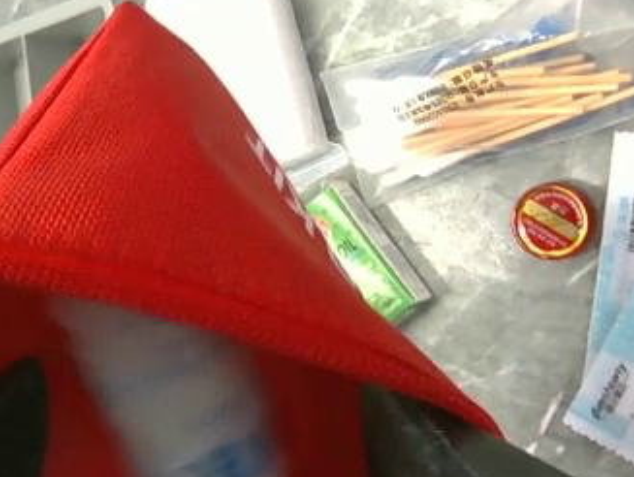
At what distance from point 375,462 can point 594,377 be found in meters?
0.152

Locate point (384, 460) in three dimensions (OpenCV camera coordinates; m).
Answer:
(0.011, 0.036, 0.125)

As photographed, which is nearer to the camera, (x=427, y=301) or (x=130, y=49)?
(x=130, y=49)

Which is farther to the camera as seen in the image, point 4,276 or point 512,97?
point 512,97

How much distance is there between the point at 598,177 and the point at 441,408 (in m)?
0.167

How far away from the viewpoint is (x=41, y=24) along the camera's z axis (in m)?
0.366

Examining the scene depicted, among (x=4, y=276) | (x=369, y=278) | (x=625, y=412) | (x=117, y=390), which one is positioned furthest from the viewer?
(x=369, y=278)

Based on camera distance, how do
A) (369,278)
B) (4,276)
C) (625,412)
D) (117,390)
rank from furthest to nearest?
(369,278), (625,412), (117,390), (4,276)

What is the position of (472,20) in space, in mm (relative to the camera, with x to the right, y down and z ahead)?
(53, -75, 276)

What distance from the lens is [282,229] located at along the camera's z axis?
131mm

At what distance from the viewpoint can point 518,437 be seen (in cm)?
28.3

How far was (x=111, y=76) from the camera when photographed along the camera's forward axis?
13.9 cm

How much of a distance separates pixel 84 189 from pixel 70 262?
0.055ft

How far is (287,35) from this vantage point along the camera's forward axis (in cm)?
30.5

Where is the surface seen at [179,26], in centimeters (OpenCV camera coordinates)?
(-5.9, -9.0, 32.5)

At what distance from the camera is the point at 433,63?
0.269 m

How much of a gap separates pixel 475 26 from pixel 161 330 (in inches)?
7.32

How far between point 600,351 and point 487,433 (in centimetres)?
16.9

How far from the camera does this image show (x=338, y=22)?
1.010ft

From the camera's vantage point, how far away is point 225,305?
10.9 centimetres

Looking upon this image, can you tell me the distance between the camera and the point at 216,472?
0.148 m

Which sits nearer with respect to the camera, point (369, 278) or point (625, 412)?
point (625, 412)

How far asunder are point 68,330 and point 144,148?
0.036 meters
